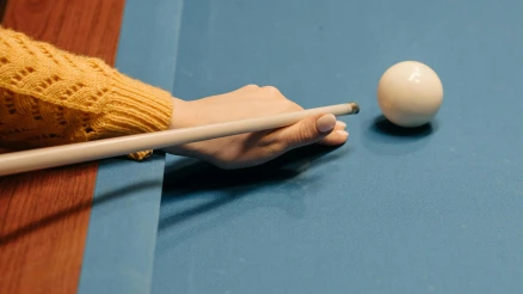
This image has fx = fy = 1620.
Edge to edge, how wide is the white cue ball @ [410, 93] (metres)? Reply in plain English.
Answer: Just about 0.06m.
Along the viewing direction, how far away is the white cue ball @ [410, 93] (metres)? Reply in plain English.
Answer: It's about 1.40m away.
